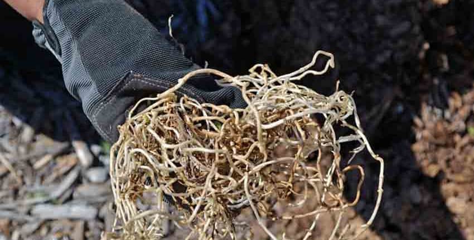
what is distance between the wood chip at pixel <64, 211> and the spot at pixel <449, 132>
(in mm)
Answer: approx. 424 mm
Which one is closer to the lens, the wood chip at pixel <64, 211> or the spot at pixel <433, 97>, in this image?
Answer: the wood chip at pixel <64, 211>
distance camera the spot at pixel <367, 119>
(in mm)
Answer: approx. 1010 mm
